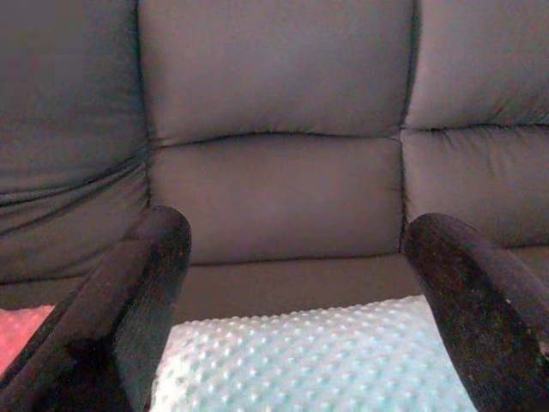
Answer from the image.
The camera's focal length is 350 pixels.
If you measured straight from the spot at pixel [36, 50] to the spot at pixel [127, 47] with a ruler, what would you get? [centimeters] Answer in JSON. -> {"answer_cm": 13.6}
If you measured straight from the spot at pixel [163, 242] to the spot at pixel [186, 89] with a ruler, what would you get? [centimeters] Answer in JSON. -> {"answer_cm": 60.7}
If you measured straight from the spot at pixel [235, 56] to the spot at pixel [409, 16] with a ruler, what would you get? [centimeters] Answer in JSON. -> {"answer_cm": 33.7}
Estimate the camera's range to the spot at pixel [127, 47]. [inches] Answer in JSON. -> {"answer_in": 23.7}
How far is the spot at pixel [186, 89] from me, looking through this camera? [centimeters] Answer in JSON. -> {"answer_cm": 62.7}
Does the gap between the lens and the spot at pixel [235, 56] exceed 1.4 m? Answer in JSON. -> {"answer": false}
